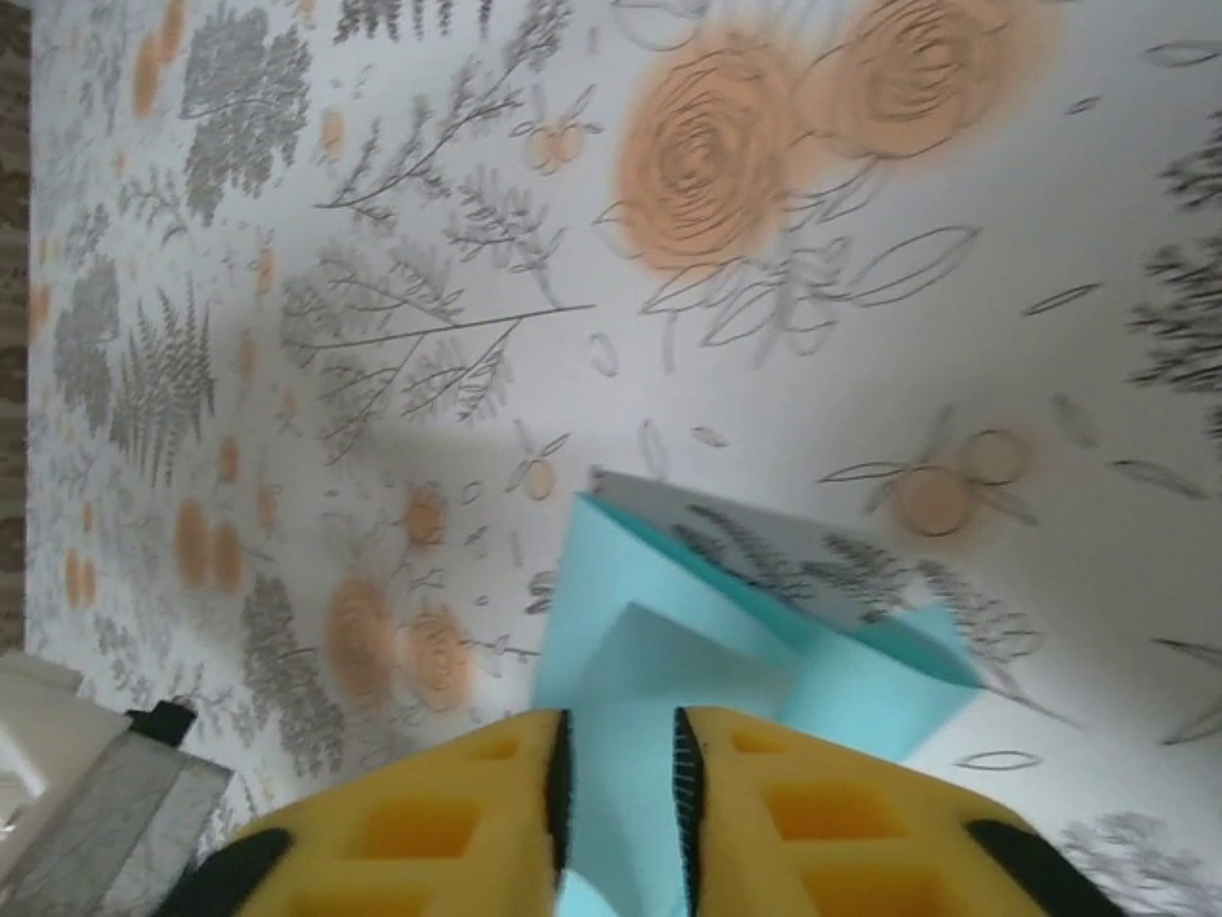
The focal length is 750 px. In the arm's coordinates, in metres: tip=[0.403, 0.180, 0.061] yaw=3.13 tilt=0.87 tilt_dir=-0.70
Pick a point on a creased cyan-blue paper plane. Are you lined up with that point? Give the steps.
Creased cyan-blue paper plane: pixel (655, 631)
Going straight down, the gripper lands at: (796, 680)
Gap right in the image ≈ -0.030 m
Gap up in the image ≈ 0.005 m
Image right, in the arm's axes = (cos(yaw), sin(yaw)) = (cos(3.13), sin(3.13)) = (-1.000, 0.012)
Image up, in the arm's axes = (-sin(yaw), cos(yaw)) = (-0.012, -1.000)
Move = gap right · image right + gap up · image up = -0.030 · (-1.000, 0.012) + 0.005 · (-0.012, -1.000) = (0.030, -0.005) m
Target = tip + move = (0.403, 0.180) + (0.030, -0.005) = (0.433, 0.175) m
Length of the move = √(0.030² + (-0.005)²) = 0.030 m
Lined up (within 0.02 m)? 0.030 ≥ 0.02, so no
